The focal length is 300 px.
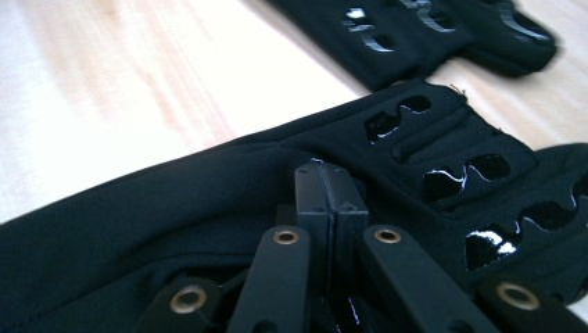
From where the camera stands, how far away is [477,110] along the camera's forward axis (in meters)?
0.134

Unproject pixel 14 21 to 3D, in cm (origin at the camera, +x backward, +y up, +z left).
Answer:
(-15.4, 7.4, 14.3)

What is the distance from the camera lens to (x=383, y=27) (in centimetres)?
13.5

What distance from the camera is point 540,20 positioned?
0.162 meters

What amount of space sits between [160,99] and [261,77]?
47 millimetres

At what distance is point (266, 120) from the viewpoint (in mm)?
133

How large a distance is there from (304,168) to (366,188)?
2.1 cm

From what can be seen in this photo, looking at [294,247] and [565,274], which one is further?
[565,274]

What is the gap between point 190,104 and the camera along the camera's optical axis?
13.6 centimetres

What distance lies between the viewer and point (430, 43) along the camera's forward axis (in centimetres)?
13.5

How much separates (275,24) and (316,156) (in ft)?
0.286

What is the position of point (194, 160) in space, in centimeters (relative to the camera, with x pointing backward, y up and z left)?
(-10.8, 0.2, 3.5)

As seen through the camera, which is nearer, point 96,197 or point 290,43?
point 96,197

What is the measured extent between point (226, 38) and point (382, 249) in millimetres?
132

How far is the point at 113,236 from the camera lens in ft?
0.299

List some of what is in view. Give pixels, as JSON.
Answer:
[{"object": "glossy grip patches", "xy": [477, 169]}]

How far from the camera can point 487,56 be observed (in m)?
0.141

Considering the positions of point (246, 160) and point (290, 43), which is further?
point (290, 43)
